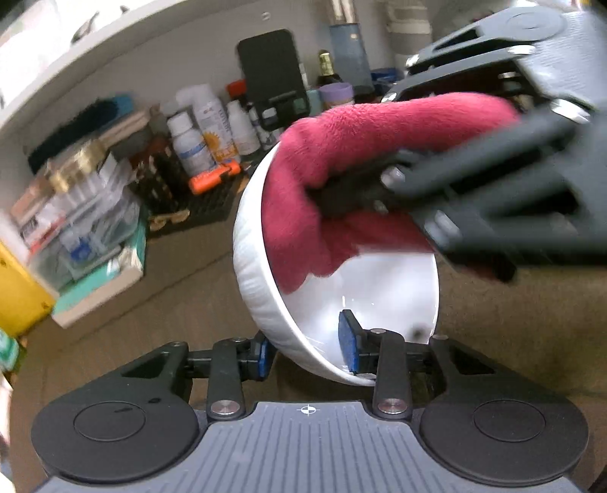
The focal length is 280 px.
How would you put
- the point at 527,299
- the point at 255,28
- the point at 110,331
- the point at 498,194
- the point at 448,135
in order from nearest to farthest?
the point at 498,194, the point at 448,135, the point at 527,299, the point at 110,331, the point at 255,28

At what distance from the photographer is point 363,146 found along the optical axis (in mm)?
96

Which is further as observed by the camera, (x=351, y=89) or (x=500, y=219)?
(x=351, y=89)

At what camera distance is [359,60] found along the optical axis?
1.217 ft

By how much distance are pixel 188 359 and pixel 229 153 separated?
12.97 inches

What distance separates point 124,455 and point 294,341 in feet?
0.223

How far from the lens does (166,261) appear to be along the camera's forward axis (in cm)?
26.5

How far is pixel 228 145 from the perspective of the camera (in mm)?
353

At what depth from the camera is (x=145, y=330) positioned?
211mm

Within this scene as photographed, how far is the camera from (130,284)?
252mm

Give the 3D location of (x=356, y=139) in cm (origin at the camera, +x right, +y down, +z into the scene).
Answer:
(1.7, -4.2, 9.6)

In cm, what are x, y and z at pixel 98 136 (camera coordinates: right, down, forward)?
(-26.9, -15.2, 26.4)

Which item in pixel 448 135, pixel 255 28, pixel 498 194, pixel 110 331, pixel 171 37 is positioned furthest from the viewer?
pixel 255 28

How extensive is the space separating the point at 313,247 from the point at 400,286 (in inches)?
2.86

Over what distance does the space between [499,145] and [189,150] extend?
0.364m

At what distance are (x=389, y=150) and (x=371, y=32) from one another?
462mm

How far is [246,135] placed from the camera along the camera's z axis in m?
0.349

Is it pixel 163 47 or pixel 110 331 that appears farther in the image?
pixel 163 47

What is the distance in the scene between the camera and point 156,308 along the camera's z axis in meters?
0.225

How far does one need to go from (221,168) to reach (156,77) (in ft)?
0.628

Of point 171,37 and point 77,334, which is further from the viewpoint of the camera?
point 171,37

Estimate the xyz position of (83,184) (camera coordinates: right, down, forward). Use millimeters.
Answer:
(-237, -75, 221)

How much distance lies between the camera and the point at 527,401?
46 mm
